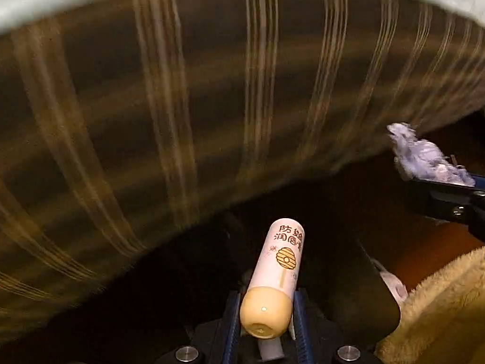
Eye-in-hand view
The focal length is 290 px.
Estimate how far from the lens the lip balm tube at (267,304) is.
11.1 centimeters

Edge to edge, how wide is the lip balm tube at (267,304)?
1.9 centimeters

